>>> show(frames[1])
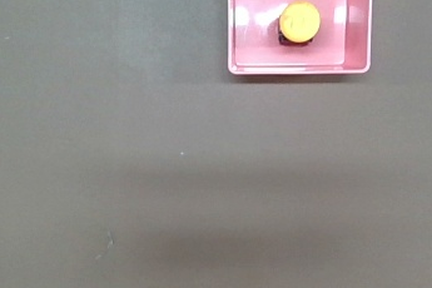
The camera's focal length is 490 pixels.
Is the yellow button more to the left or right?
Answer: right
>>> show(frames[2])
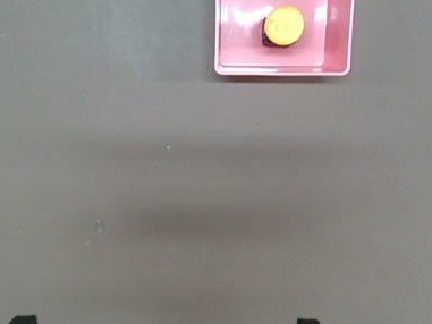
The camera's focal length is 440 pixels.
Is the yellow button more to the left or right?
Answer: right
